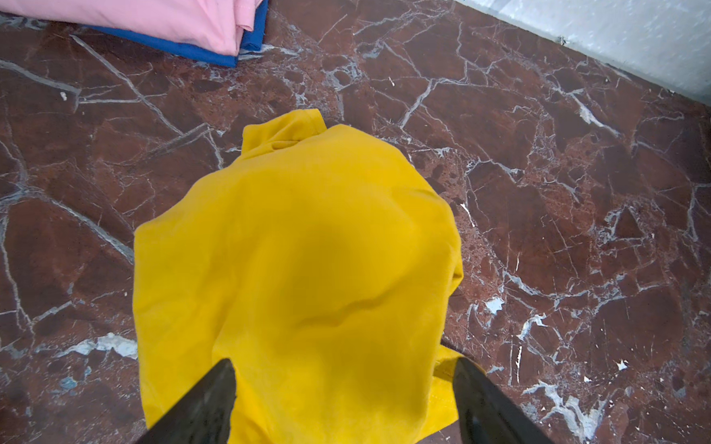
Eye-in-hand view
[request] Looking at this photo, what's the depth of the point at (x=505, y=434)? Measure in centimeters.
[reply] ~6.6 cm
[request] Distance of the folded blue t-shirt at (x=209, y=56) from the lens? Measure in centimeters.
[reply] ~26.4 cm
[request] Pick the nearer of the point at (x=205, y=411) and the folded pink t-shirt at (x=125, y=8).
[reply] the point at (x=205, y=411)
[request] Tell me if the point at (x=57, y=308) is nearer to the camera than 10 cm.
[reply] no
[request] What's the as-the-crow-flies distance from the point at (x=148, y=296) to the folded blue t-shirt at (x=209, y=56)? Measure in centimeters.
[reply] ~23.0 cm
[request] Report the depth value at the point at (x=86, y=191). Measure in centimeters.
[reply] ~22.1 cm
